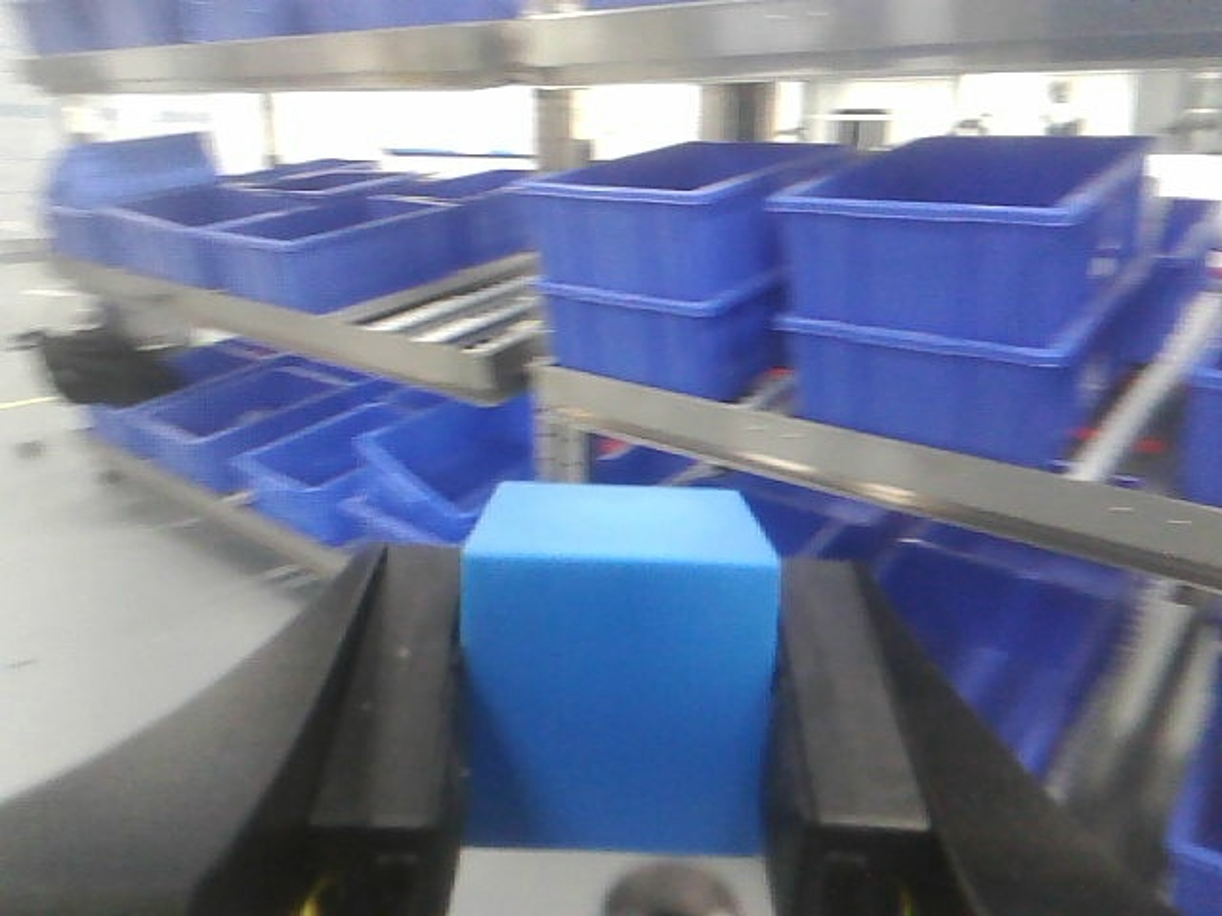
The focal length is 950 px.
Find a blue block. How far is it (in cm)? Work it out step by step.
Location: (621, 668)
Edge pixels: (611, 850), (624, 487)
Size in the image = √((624 − 611)² + (850 − 487)²) = 363 px
True size ≈ 4.1 cm
Depth = focal length × true size / size in the image = 950 × 4.1 / 363 = 10.7 cm
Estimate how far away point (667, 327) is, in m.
1.261
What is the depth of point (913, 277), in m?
1.059
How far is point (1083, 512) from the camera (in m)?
1.100
